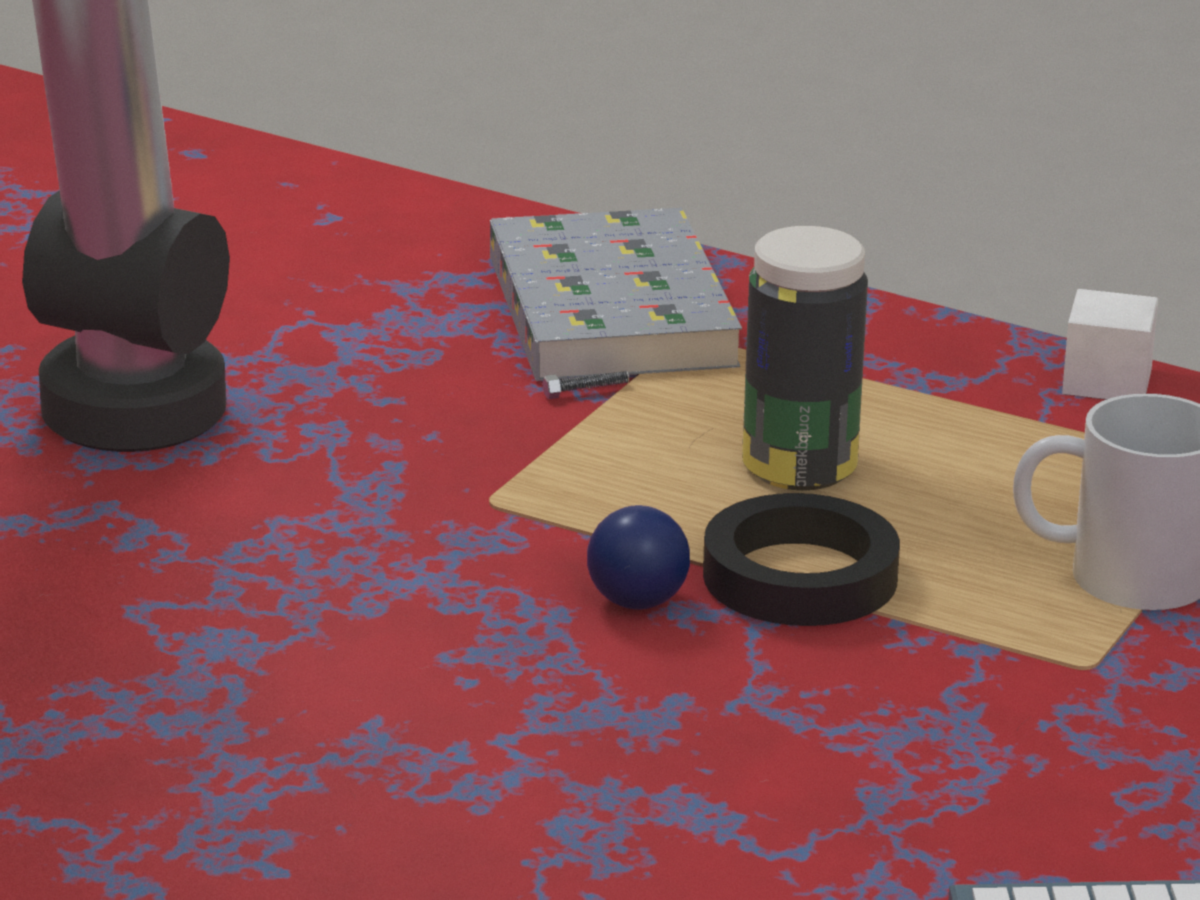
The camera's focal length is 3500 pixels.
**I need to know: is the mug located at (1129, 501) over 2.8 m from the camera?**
No.

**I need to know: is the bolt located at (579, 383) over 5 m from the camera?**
No.

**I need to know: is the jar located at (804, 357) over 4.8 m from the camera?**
No.

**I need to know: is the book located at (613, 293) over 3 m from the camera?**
No.

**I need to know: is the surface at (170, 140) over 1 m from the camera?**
Yes.

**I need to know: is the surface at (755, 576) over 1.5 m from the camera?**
Yes.

